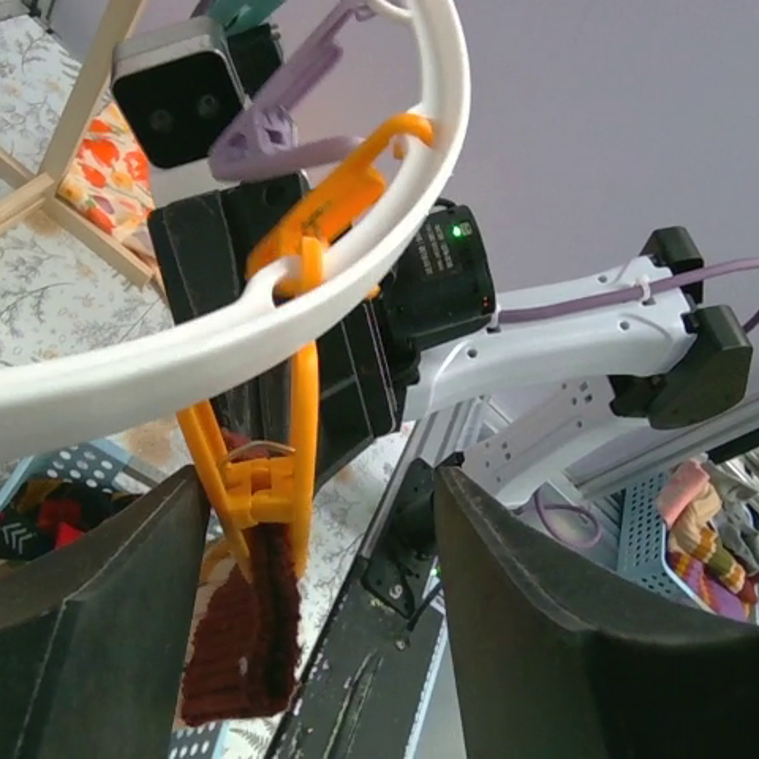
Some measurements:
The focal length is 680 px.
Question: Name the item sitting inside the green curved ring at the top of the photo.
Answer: The curved ring is white, not green.

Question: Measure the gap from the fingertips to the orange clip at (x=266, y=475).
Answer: around 1.4 centimeters

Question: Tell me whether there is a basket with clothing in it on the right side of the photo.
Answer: Yes, a basket on the right holds colourful knitted or fabric items.

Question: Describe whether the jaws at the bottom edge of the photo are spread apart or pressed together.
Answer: Spread apart

